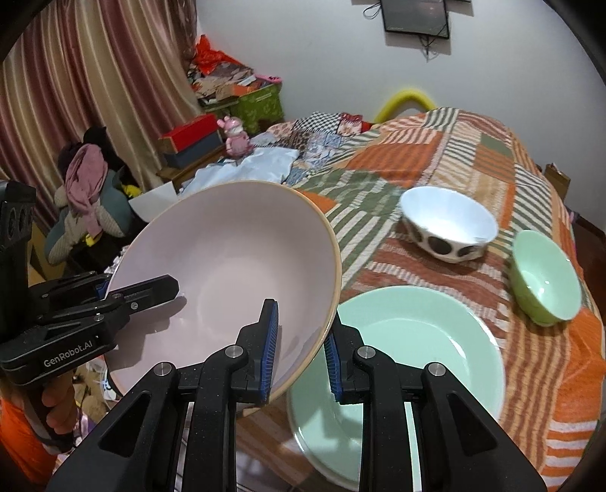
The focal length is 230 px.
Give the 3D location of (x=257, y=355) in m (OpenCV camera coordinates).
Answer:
(-0.014, 0.037, 0.076)

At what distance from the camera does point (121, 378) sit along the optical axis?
92 mm

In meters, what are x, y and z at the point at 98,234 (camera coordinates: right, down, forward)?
(-0.947, -0.080, 0.826)

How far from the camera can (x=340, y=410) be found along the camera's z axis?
156 millimetres

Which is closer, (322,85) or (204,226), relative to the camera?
(204,226)

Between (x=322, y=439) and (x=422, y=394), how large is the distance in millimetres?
124

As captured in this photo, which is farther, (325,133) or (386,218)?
(325,133)

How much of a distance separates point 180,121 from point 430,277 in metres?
1.82

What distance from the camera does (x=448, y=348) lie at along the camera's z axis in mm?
168

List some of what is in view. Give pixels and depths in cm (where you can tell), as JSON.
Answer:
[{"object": "wide mint green plate", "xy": [416, 340], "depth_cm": 18.5}, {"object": "small green bowl", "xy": [545, 280]}]

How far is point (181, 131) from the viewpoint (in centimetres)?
86.8

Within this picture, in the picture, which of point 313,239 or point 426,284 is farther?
point 426,284

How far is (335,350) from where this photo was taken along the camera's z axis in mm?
81

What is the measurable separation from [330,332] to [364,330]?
0.13 metres

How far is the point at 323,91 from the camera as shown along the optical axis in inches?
55.24

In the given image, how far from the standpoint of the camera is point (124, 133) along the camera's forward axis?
1.06 meters

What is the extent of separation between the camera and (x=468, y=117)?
488 mm

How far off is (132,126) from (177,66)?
56.6 centimetres
